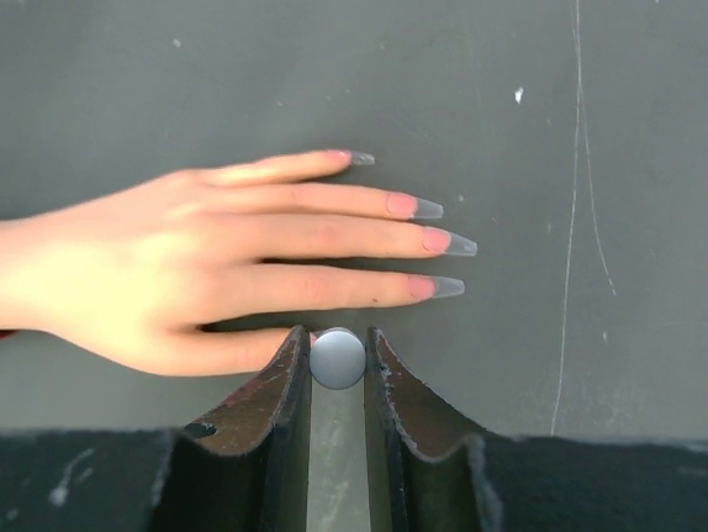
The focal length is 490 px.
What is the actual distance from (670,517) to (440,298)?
0.548 feet

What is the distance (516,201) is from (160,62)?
0.610 ft

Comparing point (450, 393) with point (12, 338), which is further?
point (12, 338)

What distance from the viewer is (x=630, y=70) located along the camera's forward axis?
0.200 meters

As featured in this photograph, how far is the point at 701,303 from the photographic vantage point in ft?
0.589

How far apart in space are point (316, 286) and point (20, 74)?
21.1 cm

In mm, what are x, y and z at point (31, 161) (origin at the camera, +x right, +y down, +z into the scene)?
(-165, -54, 246)

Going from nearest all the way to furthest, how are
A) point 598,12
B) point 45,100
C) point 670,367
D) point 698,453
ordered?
point 698,453 → point 670,367 → point 598,12 → point 45,100

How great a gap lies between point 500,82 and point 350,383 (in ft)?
0.498

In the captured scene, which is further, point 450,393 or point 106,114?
point 106,114

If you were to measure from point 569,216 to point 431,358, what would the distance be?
8.0 centimetres

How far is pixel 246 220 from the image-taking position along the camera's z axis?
188 millimetres

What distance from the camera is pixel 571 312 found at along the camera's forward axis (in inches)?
7.36

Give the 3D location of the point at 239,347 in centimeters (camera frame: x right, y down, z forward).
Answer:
(-4.5, 3.2, 19.1)

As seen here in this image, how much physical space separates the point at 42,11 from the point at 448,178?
0.789ft

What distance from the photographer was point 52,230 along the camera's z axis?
0.194m

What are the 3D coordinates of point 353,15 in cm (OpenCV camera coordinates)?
(0.0, -11.8, 22.8)

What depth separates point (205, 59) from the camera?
238 mm

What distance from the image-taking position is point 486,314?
0.193 m

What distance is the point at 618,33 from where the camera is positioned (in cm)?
20.4

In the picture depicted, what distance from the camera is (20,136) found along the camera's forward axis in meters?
0.250

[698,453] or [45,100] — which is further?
[45,100]

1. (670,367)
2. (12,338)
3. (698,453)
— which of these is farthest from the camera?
(12,338)
